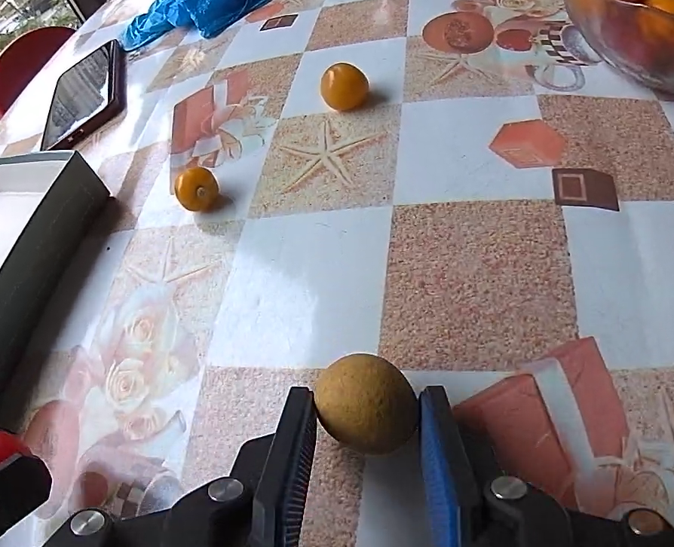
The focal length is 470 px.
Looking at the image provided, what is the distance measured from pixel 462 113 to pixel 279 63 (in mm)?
127

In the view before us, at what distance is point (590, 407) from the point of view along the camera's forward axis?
0.381ft

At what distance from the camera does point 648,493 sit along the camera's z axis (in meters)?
0.10

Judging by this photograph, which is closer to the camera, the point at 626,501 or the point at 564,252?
the point at 626,501

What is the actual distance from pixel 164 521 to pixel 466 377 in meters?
0.09

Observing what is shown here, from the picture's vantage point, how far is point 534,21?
0.739ft

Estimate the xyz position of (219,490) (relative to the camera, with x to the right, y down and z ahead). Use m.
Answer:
(-0.023, 0.041, 0.078)

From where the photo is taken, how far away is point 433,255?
15.8 cm

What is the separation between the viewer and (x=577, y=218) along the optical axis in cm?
15.0

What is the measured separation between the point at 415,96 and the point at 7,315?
226 millimetres

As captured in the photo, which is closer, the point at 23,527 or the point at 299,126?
the point at 23,527

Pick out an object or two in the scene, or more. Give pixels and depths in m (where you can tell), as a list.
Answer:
- tan round fruit (366, 402): 0.109 m
- glass bowl (670, 65)
- patterned tablecloth (482, 254): 0.153 m

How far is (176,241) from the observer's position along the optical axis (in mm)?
200

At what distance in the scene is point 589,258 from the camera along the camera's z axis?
0.14 m

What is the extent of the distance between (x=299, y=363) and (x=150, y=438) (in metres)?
0.06

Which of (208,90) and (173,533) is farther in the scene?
(208,90)

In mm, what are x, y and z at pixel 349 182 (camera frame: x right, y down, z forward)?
(5, -37, 189)

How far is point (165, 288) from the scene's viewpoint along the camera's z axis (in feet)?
0.61
